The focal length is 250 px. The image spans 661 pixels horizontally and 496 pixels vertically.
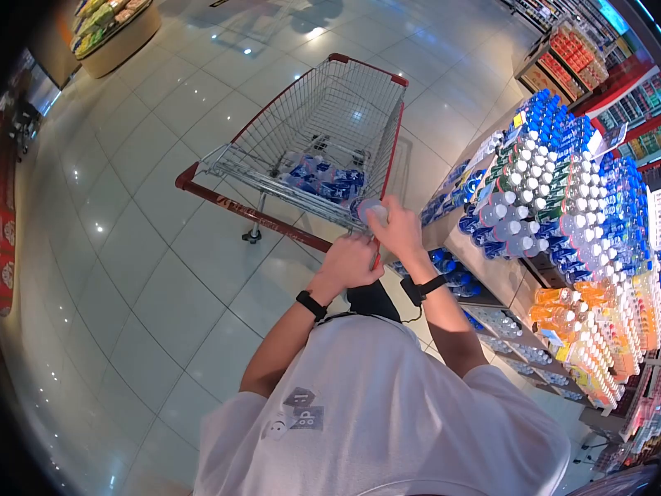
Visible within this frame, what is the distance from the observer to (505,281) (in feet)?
2.57

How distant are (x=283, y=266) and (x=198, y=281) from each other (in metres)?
0.57

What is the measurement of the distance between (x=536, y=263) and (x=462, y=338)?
2.080ft

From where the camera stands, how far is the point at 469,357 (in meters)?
0.39

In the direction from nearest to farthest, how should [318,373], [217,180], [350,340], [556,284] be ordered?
[318,373] → [350,340] → [556,284] → [217,180]

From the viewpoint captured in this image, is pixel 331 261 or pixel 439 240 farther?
pixel 439 240

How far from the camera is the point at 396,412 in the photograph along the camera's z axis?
0.782 ft

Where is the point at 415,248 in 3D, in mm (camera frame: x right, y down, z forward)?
(174, 2, 504)

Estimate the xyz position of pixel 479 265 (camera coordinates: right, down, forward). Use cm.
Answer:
(53.0, 6.6, 79.7)

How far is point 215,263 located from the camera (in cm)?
147.2

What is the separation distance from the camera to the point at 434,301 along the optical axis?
467 millimetres

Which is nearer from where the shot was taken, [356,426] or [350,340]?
[356,426]

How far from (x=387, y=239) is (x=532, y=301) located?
797 millimetres

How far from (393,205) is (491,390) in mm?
401

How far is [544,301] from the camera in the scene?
0.75 meters

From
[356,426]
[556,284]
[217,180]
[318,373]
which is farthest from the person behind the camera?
[217,180]

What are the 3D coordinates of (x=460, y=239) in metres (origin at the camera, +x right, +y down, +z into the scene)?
(0.453, -0.030, 0.807)

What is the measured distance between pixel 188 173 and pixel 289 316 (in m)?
0.45

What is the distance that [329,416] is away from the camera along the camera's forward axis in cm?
23.8

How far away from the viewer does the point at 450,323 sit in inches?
16.90

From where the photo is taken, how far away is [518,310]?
780 millimetres

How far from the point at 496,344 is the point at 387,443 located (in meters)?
1.60

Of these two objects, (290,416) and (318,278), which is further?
(318,278)
